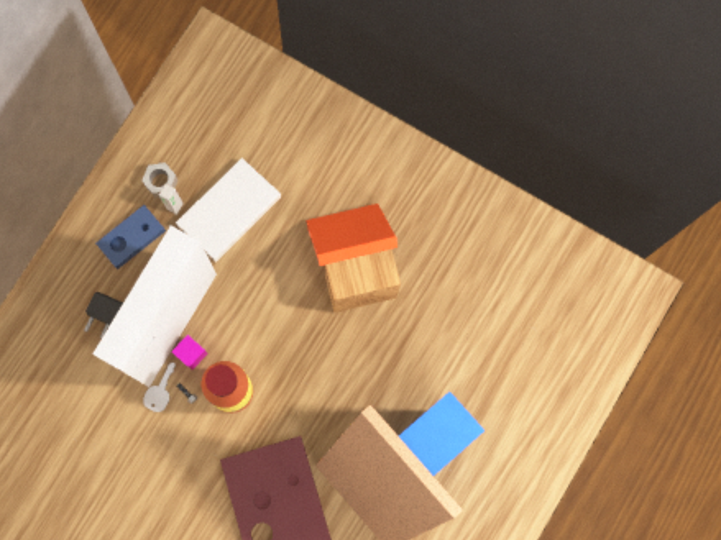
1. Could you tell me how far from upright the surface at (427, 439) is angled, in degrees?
90 deg
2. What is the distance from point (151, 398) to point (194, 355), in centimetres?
7 centimetres
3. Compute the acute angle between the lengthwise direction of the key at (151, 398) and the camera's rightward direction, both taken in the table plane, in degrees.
66 deg
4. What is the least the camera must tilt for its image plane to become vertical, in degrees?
76 deg
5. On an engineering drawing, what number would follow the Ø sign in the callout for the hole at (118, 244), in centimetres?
2 centimetres
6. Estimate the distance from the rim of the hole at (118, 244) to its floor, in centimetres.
1 centimetre
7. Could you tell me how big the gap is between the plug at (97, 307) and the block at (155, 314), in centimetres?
3 centimetres
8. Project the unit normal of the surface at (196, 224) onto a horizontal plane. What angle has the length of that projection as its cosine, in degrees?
89 deg
